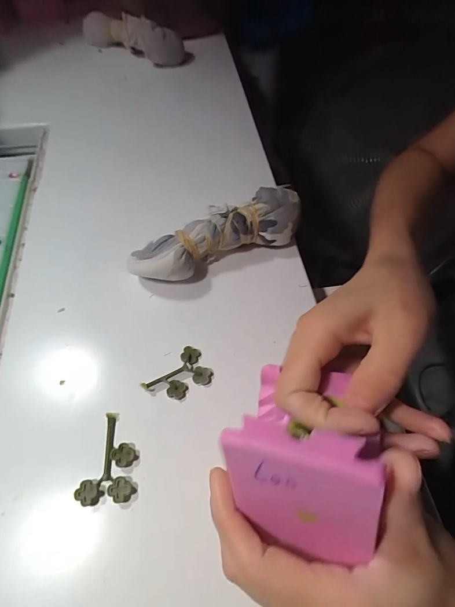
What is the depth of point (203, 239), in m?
0.269
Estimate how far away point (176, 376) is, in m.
0.241
